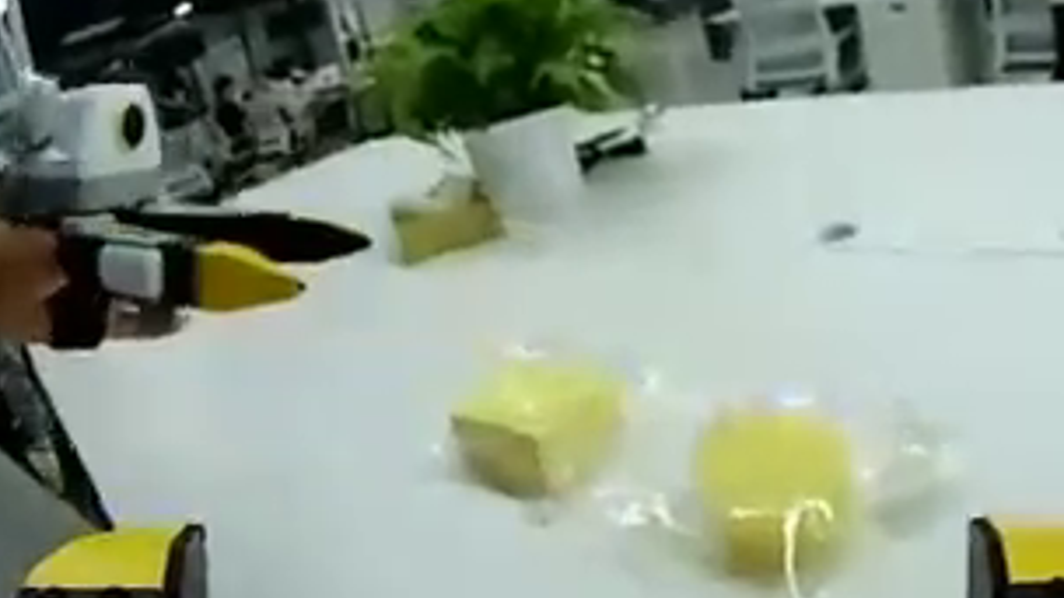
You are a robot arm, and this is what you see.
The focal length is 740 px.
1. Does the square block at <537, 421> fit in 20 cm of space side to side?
yes
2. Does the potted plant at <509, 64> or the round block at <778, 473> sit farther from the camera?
The potted plant.
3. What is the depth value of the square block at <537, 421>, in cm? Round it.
Estimated at 40 cm.
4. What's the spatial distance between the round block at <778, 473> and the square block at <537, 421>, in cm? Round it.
Roughly 14 cm in a straight line.
